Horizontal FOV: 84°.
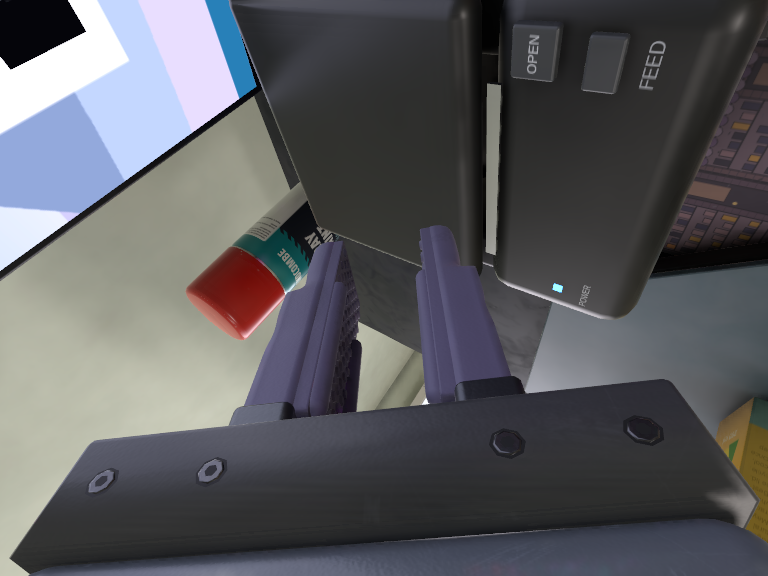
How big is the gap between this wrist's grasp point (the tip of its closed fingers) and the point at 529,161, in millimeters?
67

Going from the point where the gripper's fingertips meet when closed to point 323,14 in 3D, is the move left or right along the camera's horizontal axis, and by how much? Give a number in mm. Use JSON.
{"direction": "left", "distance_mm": 24}

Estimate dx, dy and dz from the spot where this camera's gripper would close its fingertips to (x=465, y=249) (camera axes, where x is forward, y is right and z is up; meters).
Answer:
(0.056, 0.038, 0.012)

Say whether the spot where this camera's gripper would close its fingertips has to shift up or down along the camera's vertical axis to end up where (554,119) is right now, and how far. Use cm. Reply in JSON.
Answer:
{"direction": "up", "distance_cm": 5.0}

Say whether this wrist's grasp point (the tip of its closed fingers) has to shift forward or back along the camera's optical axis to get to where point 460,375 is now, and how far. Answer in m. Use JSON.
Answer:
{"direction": "back", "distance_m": 0.070}

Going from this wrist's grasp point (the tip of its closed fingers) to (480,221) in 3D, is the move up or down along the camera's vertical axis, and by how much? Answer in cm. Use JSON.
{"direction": "up", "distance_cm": 2.4}

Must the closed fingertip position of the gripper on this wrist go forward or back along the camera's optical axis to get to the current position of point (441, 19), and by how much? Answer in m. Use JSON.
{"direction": "back", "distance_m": 0.020}

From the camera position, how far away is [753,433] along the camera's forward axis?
300mm

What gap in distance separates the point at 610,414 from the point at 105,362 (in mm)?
880

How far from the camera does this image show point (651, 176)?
13.9cm

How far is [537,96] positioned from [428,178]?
2.28 inches

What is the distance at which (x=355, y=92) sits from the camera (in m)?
0.18

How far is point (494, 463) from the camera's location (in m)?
0.06

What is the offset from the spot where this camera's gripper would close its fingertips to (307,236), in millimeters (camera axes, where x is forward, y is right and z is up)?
(220, -68, 38)

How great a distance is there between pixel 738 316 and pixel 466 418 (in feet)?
0.99

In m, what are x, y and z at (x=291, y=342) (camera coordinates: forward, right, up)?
(0.102, -0.022, -0.013)

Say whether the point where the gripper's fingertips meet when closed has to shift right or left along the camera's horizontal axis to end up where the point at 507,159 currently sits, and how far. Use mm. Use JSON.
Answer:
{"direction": "right", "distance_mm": 47}

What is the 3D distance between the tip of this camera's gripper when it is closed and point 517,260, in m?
0.08

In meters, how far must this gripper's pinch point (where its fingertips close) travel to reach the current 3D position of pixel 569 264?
0.09

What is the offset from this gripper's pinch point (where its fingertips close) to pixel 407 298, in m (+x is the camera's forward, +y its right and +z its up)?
(0.416, 0.030, -0.021)
